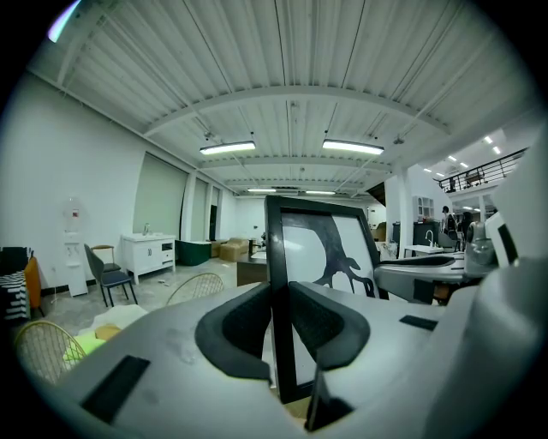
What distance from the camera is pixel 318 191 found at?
15.358ft

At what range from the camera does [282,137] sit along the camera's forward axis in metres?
2.31

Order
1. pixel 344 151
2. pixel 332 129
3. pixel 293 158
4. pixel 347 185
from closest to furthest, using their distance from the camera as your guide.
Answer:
pixel 332 129
pixel 344 151
pixel 293 158
pixel 347 185

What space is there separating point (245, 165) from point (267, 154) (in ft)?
2.09

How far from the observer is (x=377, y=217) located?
4413 mm

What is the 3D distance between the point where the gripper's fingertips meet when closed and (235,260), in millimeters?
3786

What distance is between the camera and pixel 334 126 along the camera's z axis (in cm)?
183.3

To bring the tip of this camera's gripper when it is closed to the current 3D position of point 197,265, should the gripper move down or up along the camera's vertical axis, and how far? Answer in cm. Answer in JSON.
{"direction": "down", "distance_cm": 106.6}

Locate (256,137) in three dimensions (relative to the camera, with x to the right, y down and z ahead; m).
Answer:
(-0.410, -1.670, 2.328)

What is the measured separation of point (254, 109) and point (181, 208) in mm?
3070

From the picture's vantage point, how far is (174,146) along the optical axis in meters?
2.22

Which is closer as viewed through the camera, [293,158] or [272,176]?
[293,158]

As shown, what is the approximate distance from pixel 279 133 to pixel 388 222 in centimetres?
381.4

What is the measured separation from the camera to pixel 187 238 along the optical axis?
3.25 metres

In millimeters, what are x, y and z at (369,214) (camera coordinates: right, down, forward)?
(3660, -234, 4496)

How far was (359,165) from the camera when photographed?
282.1 cm

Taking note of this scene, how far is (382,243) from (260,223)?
3834 mm

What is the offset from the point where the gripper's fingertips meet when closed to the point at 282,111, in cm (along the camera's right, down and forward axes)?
(7.2, -172.0, 151.3)

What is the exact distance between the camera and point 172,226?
9.234 ft

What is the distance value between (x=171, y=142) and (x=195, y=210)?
7.073 ft

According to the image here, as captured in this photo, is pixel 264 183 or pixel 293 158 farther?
pixel 264 183

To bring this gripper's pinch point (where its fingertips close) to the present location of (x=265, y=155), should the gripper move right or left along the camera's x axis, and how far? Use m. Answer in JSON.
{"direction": "left", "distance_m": 0.283}

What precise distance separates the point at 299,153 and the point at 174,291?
370.4cm

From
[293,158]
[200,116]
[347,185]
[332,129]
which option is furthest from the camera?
[347,185]

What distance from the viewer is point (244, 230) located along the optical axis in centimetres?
481.5

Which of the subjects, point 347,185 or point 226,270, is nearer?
point 226,270

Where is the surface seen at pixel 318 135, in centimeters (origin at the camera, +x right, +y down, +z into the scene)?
(80.2, -161.9, 215.3)
